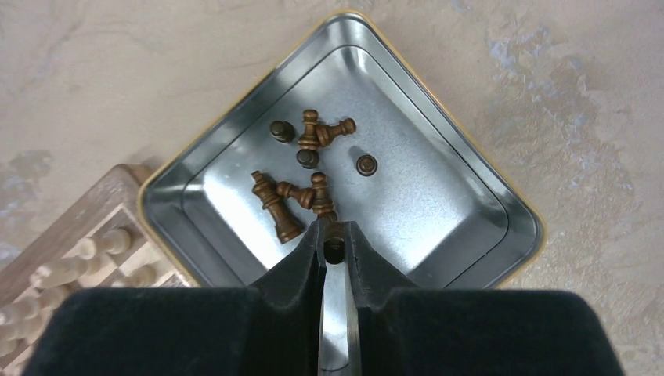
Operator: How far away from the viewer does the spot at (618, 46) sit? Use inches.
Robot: Roughly 9.2 in from the viewpoint.
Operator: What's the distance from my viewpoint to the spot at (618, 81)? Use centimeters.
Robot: That's 23.5 cm.
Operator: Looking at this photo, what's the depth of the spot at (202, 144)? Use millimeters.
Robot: It's 218 mm away.
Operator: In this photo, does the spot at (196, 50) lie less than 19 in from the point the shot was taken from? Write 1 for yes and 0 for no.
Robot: 1
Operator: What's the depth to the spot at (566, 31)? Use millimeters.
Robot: Roughly 236 mm.
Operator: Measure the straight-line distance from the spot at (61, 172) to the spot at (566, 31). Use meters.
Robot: Roughly 0.394 m in a straight line.
